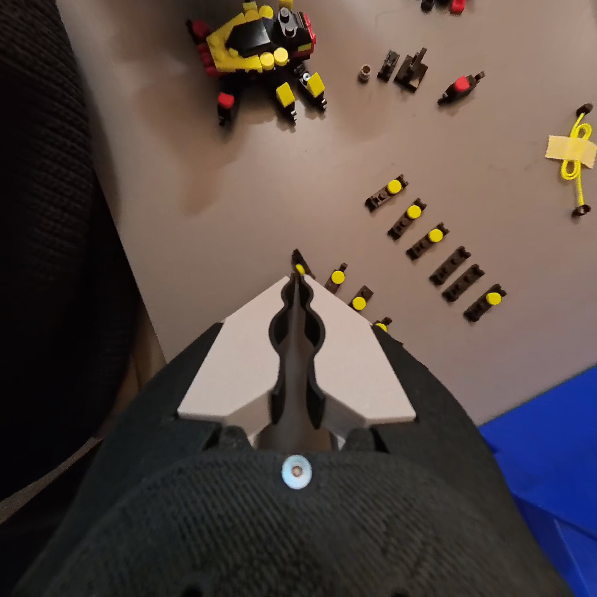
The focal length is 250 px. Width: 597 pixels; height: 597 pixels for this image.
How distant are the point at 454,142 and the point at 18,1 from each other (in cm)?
23.4

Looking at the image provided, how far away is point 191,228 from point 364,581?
0.164 metres

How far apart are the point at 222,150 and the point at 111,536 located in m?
0.175

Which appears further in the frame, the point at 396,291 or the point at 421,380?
the point at 396,291

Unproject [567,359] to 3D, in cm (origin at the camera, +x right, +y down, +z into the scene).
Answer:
(18.1, 4.1, 16.8)

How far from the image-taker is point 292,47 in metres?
0.141

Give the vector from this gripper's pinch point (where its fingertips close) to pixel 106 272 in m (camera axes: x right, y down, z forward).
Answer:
(-0.120, -0.002, 0.004)

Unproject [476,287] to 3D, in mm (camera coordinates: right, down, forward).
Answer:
(118, -7, 165)

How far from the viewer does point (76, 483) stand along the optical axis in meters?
0.188

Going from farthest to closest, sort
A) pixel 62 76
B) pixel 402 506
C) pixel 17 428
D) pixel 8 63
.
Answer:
1. pixel 17 428
2. pixel 62 76
3. pixel 8 63
4. pixel 402 506

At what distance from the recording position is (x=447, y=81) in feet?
0.537

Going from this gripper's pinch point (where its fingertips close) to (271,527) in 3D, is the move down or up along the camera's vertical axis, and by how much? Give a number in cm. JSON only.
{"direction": "down", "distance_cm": 5.4}

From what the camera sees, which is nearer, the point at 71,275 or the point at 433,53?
the point at 71,275

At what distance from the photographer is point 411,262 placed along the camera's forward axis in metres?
0.163

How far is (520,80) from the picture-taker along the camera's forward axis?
0.546ft

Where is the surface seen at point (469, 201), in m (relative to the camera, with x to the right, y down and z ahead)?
(0.112, -0.064, 0.165)

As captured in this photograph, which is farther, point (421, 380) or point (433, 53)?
point (433, 53)

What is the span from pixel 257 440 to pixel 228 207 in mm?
147

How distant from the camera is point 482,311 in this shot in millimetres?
162

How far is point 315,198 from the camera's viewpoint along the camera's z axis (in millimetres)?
159

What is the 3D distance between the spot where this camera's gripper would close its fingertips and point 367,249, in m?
0.048

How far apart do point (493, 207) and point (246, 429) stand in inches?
7.79

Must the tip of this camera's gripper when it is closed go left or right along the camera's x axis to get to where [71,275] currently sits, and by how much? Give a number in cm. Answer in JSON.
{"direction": "left", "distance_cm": 13.0}

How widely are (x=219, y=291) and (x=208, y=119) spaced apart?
106 millimetres

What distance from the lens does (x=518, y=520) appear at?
0.154 ft

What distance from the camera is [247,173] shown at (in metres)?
0.157

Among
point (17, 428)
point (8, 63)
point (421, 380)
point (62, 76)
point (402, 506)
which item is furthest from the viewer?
point (17, 428)
